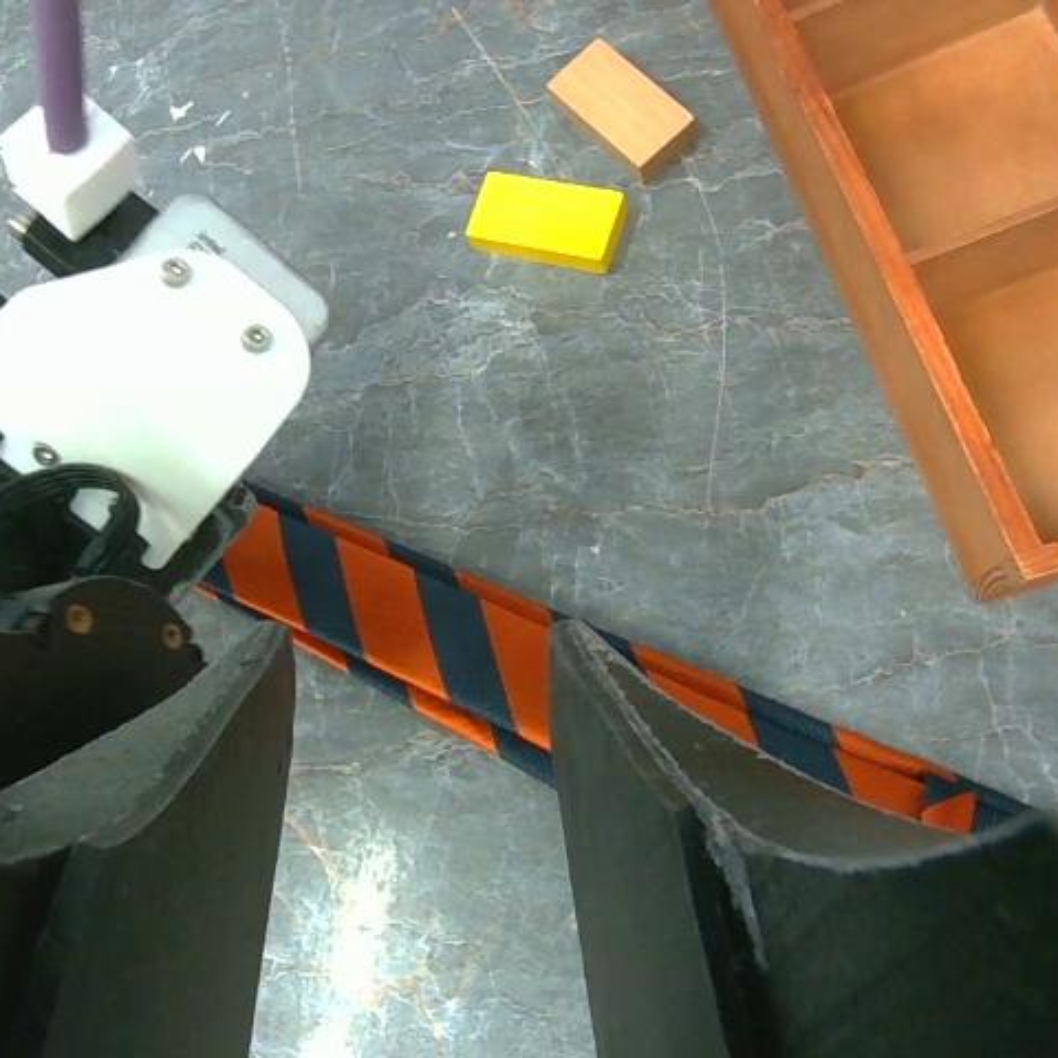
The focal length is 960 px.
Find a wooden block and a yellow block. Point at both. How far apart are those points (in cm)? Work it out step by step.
Wooden block: pixel (607, 93), depth ~ 32.4 cm
Yellow block: pixel (547, 221), depth ~ 32.2 cm
Gap across the image ~ 4.9 cm
Depth gap = 32.4 - 32.2 = 0.2 cm
Total distance = sqrt(gap across the image**2 + depth gap**2) = sqrt(4.9**2 + 0.2**2) = 4.9 cm
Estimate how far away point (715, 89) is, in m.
0.325
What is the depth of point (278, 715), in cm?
13.0
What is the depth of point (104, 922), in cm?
6.2
